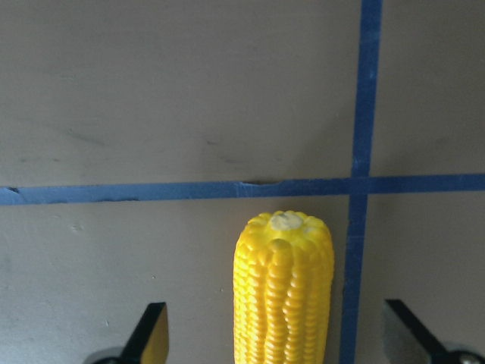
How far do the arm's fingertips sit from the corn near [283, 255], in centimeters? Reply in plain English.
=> Straight-line range from the fingertips to the corn near [283, 255]: 2.6 cm.
